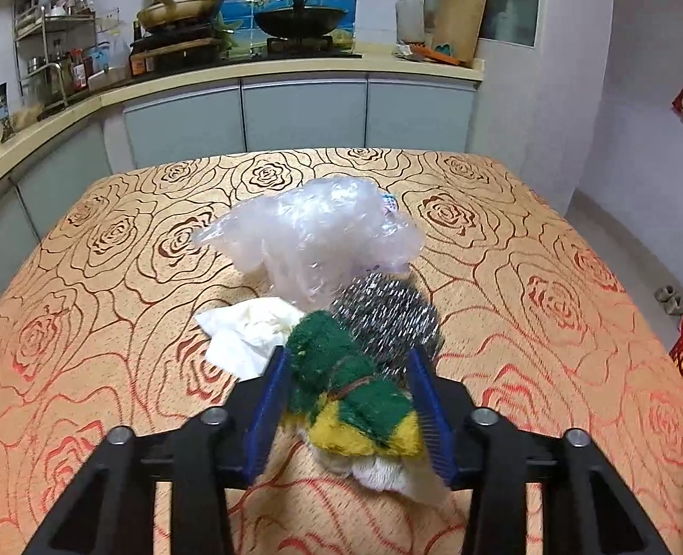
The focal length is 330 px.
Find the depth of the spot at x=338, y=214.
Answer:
174 mm
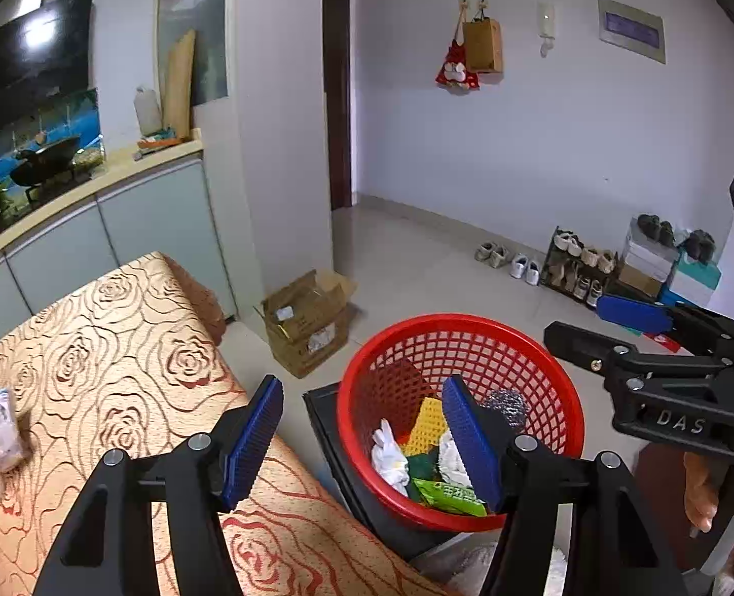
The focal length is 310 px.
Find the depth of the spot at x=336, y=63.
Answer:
1678 mm
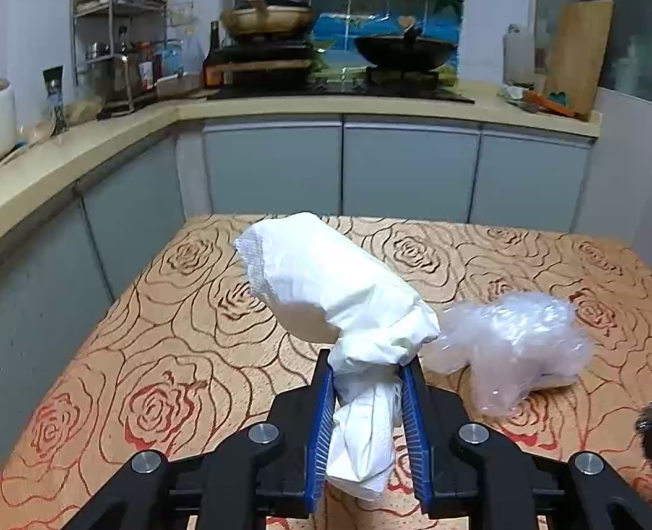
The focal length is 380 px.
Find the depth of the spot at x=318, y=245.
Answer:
126 mm
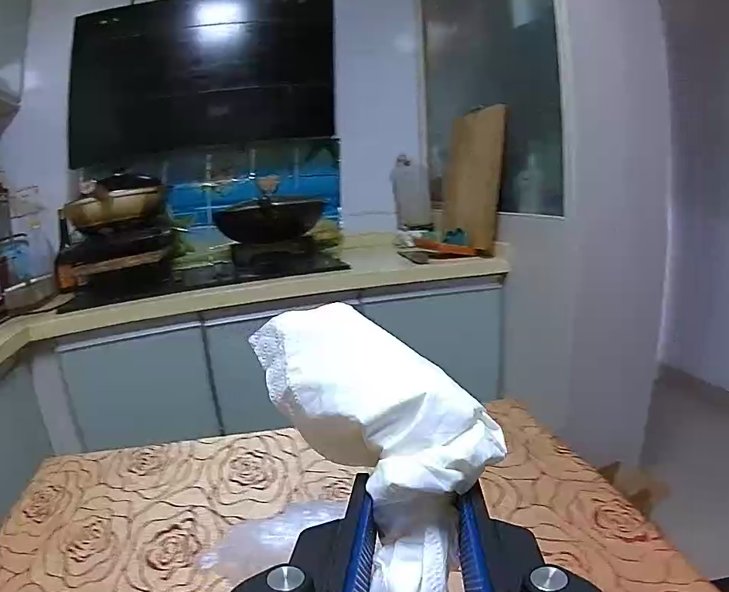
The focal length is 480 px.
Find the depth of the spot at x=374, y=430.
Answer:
106 mm
